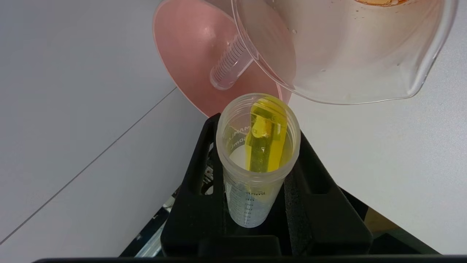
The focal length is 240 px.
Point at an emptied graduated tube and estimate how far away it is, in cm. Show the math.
Location: (234, 62)
Edges: (221, 57), (242, 73)
Apparent size = sqrt((242 - 221)^2 + (73 - 57)^2) = 26 px
True size: about 2.7 cm
Distance from the camera = focal length * true size / apparent size = 240 * 2.7 / 26 = 24.9 cm
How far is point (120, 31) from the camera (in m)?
0.28
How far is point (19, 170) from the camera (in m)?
0.27
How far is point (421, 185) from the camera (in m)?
0.26
